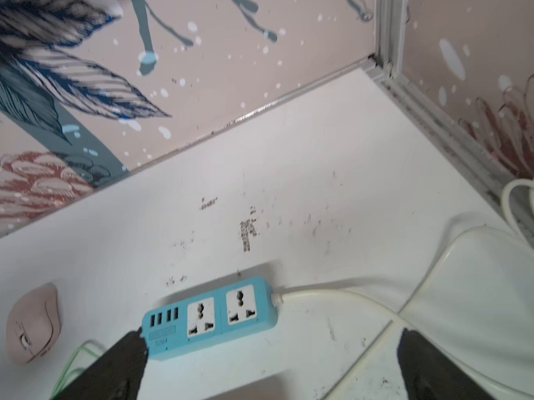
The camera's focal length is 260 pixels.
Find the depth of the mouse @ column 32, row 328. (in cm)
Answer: Around 36.0 cm.
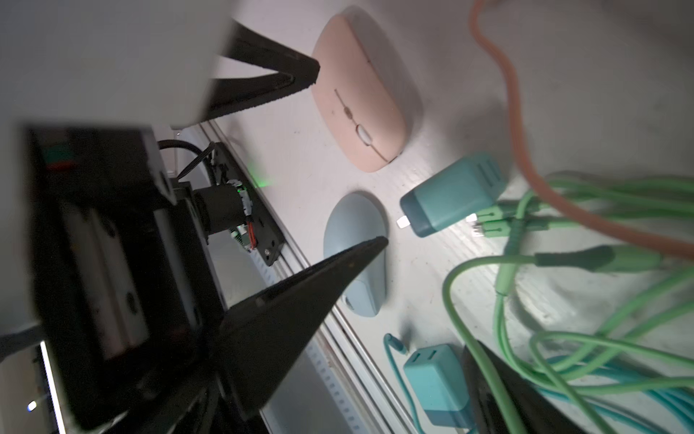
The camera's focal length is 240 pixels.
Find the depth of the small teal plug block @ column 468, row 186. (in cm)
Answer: Around 11.0 cm.
